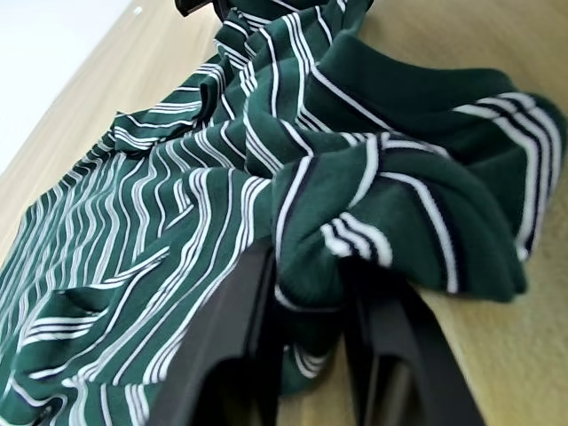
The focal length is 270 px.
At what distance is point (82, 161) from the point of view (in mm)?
297

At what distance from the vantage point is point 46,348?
14.0 cm

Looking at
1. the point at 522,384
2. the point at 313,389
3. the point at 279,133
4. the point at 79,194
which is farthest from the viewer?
the point at 79,194

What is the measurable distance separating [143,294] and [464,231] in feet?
0.481

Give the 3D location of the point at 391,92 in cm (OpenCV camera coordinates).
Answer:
(4.1, -5.5, 10.8)

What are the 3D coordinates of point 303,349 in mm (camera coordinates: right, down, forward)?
(4, 36, 81)

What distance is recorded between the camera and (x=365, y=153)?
8.2 cm

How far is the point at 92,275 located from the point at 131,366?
85 mm

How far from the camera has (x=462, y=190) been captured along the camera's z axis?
0.075 meters

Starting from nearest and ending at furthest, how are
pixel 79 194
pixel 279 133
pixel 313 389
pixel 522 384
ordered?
pixel 522 384 → pixel 313 389 → pixel 279 133 → pixel 79 194

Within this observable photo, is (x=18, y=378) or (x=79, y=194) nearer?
(x=18, y=378)

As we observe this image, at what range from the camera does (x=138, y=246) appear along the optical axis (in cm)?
16.6

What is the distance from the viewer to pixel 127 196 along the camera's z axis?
0.659ft

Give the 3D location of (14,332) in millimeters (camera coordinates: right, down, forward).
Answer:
(-202, 76, 194)

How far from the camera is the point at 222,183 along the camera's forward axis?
0.140 m

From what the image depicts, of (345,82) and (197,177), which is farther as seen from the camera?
(197,177)

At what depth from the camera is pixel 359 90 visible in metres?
0.109

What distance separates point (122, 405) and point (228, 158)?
0.418ft

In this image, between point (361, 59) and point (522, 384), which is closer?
point (522, 384)

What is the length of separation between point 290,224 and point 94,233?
0.199m

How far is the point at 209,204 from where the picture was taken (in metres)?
0.144

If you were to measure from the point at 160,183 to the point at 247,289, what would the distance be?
15.1 centimetres

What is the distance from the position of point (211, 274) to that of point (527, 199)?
0.119 meters
